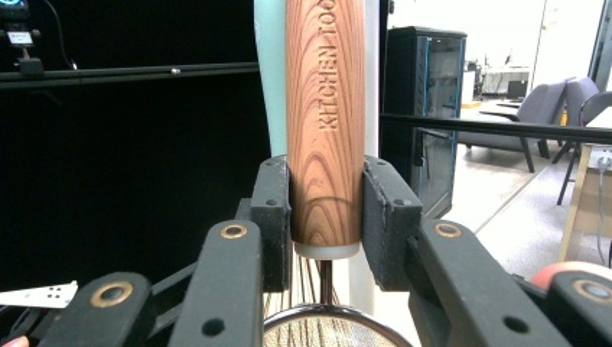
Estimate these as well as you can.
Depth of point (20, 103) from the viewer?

roughly 33.2 inches

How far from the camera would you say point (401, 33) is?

roughly 53.7 inches

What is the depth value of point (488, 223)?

roughly 79.9 inches

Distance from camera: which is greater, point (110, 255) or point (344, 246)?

point (110, 255)

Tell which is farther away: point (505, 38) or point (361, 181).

point (505, 38)

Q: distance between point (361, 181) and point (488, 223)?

roughly 89.9 inches

